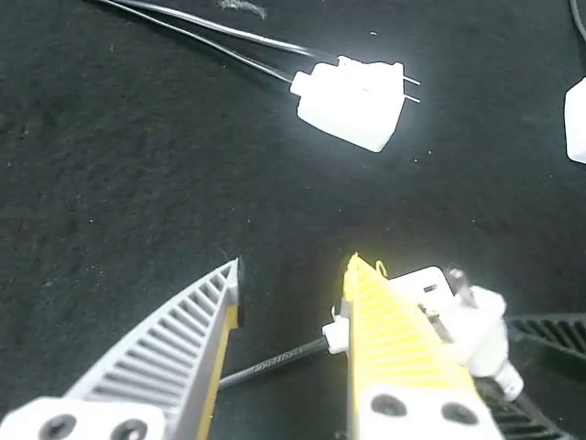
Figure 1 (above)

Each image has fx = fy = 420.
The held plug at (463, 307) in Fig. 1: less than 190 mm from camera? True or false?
true
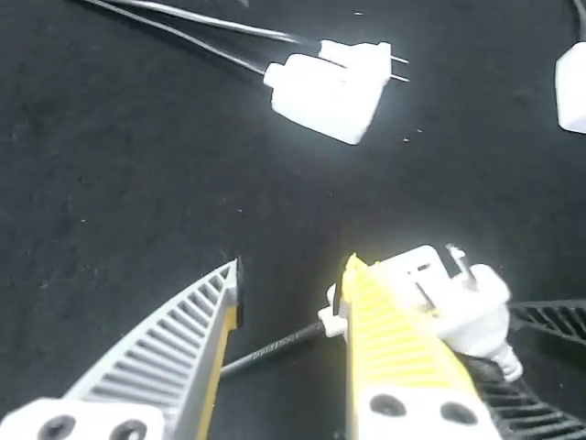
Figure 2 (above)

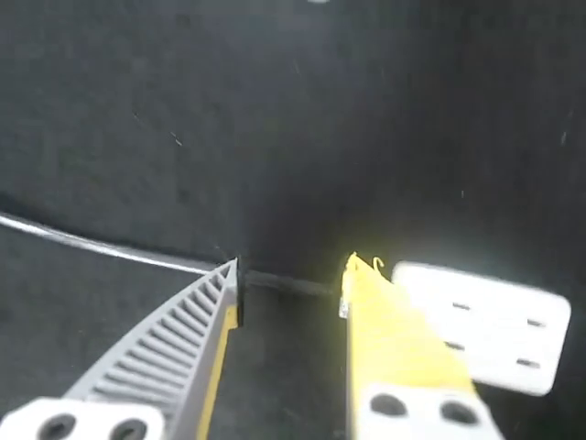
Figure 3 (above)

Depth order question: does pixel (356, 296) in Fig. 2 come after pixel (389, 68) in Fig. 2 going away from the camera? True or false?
false
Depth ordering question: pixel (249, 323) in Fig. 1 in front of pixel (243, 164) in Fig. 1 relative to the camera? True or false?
true
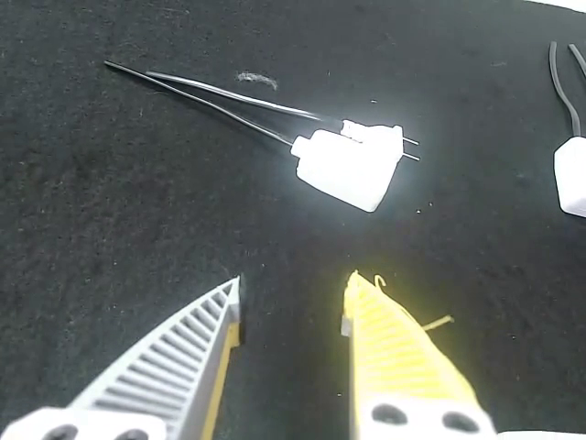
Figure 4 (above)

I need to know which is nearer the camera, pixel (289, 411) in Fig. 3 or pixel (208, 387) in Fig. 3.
Pixel (208, 387) in Fig. 3, I think.
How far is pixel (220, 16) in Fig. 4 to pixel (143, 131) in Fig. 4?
Around 116 mm.
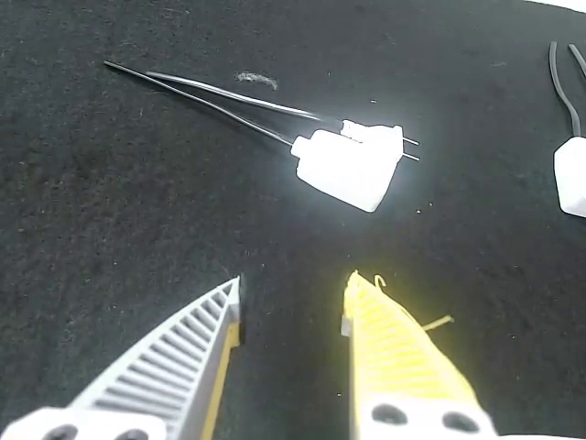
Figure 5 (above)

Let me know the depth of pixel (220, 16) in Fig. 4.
Around 294 mm.
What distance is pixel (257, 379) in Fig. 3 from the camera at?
139 mm.
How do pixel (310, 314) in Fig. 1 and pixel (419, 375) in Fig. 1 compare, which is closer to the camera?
It's pixel (419, 375) in Fig. 1.
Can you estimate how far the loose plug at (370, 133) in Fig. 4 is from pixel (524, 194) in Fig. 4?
roughly 105 mm
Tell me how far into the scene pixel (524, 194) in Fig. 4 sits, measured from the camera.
255 mm, roughly.
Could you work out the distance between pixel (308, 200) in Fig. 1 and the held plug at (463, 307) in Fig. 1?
They're about 95 mm apart.
